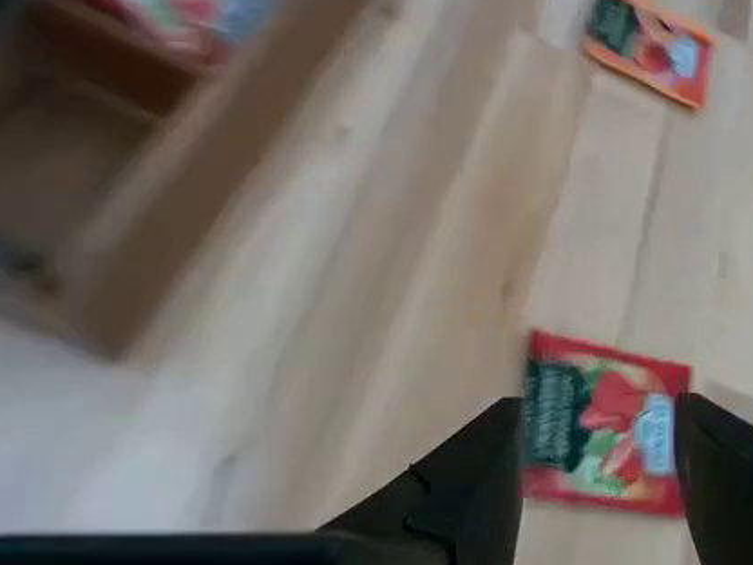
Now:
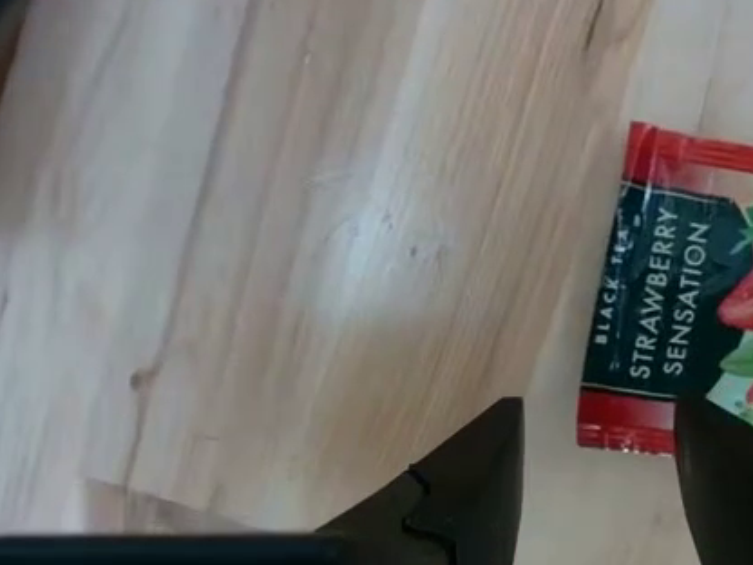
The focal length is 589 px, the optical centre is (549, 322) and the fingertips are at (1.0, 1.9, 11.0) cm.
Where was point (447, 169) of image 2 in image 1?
[433, 351]
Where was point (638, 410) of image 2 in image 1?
[547, 474]
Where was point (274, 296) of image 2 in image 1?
[326, 414]
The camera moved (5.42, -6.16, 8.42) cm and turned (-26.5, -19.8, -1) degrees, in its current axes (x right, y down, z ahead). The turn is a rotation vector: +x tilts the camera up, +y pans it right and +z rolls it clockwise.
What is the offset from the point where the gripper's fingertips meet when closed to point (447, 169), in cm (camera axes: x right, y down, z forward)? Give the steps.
In image 1: (433, 351)
Lens distortion: small
Without the rotation = (433, 351) rotated by (26.5, 19.8, 1) degrees = (644, 61)
Parallax in x = 644 − 447 = 197 px
Pixels from centre = 644 − 549 = 95 px
Depth = (focal length × move right − pixels from centre × move ahead) ÷ parallax = (589 × 5.42 − 95 × 8.42) ÷ 197 = (3192.38 − 799.9) ÷ 197 = 2392.48 ÷ 197 = 12.1 cm
Right of the camera = (x − centre x) × depth ÷ focal length = (447 − 549) × 12.1 ÷ 589 = -2.1 cm
Down from the camera = (y − centre y) × depth ÷ focal length = (169 − 322) × 12.1 ÷ 589 = -3.1 cm
Offset = (right, down, depth) − fingertips = (-2.1, -3.1, 12.1) − (1.0, 1.9, 11.0) = (-3.1, -5.0, 1.1) cm
Would closing now pinch that exact spot? no
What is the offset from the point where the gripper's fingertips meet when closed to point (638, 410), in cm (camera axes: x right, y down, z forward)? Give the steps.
In image 1: (547, 474)
Lens distortion: small
Without the rotation = (547, 474) rotated by (26.5, 19.8, 1) degrees = (761, 196)
Parallax in y = 196 − 410 = -214 px
Pixels from centre = 196 − 322 = -126 px
Depth = (focal length × move down − pixels from centre × move ahead) ÷ parallax = (589 × (-6.16) − (-126) × 8.42) ÷ (-214) = (-3628.24 − (-1060.92)) ÷ (-214) = -2567.32 ÷ (-214) = 12.0 cm
Right of the camera = (x − centre x) × depth ÷ focal length = (638 − 549) × 12.0 ÷ 589 = 1.8 cm
Down from the camera = (y − centre y) × depth ÷ focal length = (410 − 322) × 12.0 ÷ 589 = 1.8 cm
Offset = (right, down, depth) − fingertips = (1.8, 1.8, 12.0) − (1.0, 1.9, 11.0) = (0.8, -0.1, 1.0) cm
Would closing now pinch that exact spot? maybe
